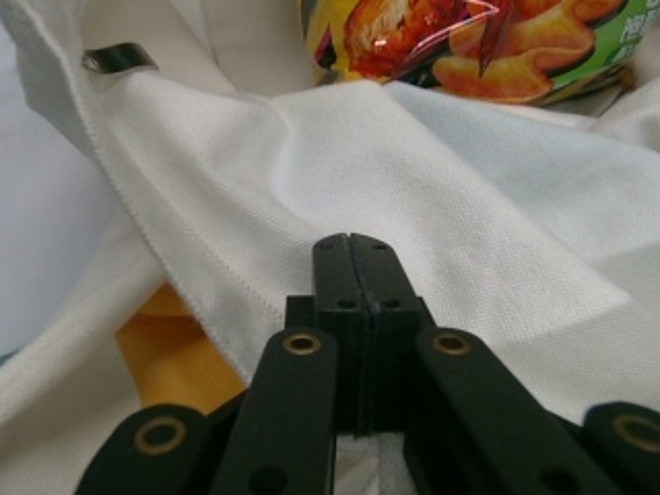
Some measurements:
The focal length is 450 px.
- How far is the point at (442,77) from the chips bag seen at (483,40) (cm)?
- 1.6 cm
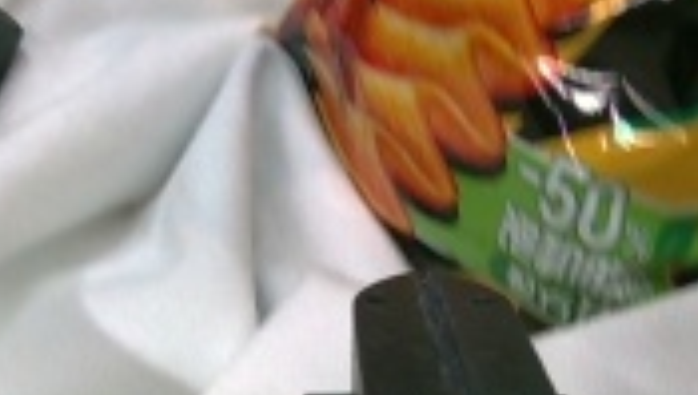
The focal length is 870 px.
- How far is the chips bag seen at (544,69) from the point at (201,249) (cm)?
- 7.7 cm
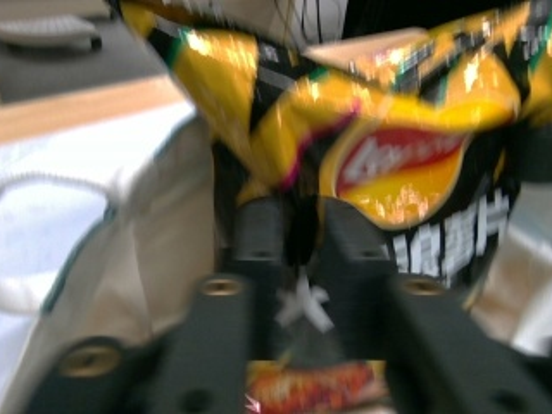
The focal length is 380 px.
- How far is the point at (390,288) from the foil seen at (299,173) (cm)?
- 4.0 cm
